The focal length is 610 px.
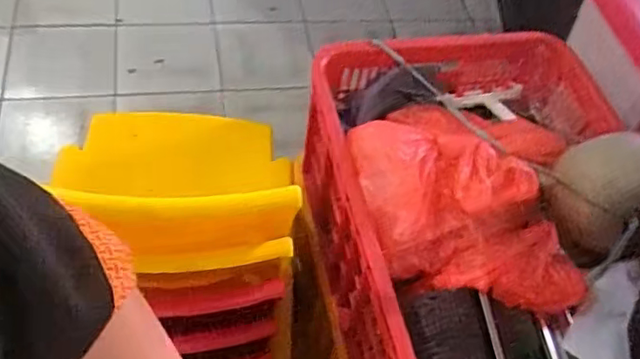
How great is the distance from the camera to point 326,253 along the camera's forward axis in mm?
931

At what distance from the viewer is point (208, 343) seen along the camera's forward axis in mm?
700

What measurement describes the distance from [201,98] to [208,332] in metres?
1.275

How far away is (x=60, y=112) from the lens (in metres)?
1.851

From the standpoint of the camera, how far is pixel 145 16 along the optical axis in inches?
82.94

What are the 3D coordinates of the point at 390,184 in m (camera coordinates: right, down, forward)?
(0.084, 0.006, 0.730)

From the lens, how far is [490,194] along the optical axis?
71.3 cm

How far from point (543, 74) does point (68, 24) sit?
1.485 m

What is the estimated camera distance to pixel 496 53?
0.993m

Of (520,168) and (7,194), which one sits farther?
(520,168)

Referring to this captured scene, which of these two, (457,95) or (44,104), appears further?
(44,104)

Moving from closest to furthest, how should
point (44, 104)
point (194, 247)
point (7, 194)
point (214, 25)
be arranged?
point (7, 194) < point (194, 247) < point (44, 104) < point (214, 25)

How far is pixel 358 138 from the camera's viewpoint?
0.796 metres

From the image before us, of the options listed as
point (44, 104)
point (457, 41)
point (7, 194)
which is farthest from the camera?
point (44, 104)

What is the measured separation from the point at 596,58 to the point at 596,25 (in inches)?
2.37

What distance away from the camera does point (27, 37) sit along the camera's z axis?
6.183 ft

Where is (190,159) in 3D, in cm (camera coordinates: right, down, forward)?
(-18.8, -2.9, 88.4)

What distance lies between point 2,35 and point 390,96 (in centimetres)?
145.2

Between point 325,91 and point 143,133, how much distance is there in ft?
0.892

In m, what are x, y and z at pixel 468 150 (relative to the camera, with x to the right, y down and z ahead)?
(0.193, -0.038, 0.787)

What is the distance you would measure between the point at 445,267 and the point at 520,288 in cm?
9.3

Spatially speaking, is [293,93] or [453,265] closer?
[453,265]

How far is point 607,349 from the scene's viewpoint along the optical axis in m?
0.693
